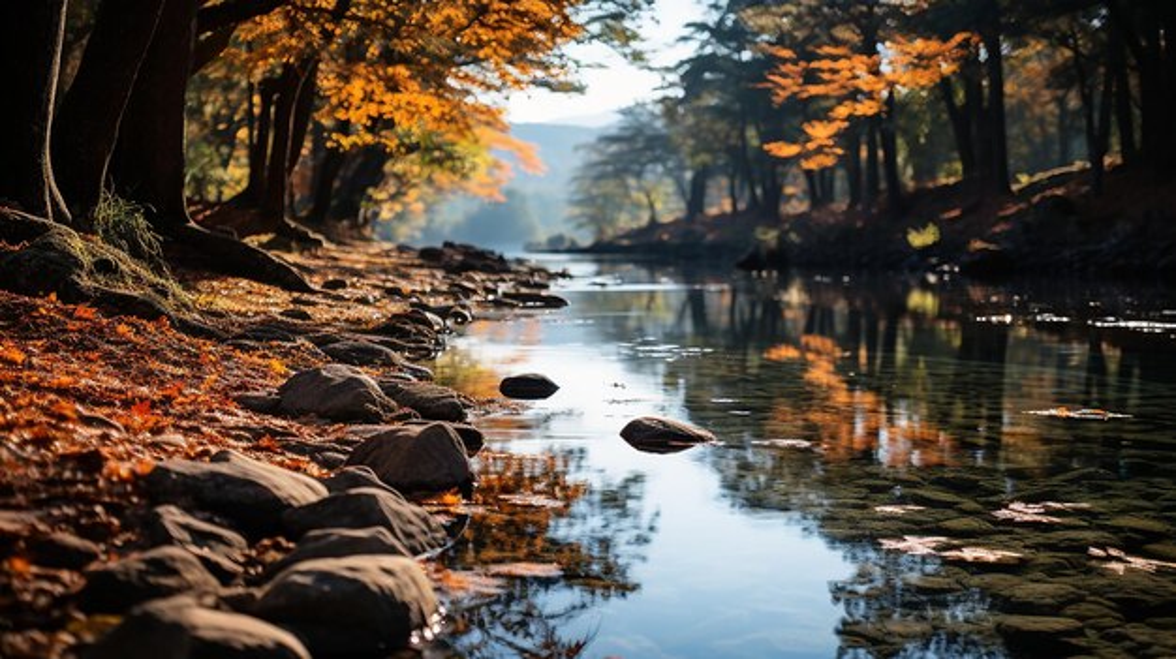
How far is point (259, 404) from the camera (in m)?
8.516
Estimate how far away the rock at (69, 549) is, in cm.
451.6
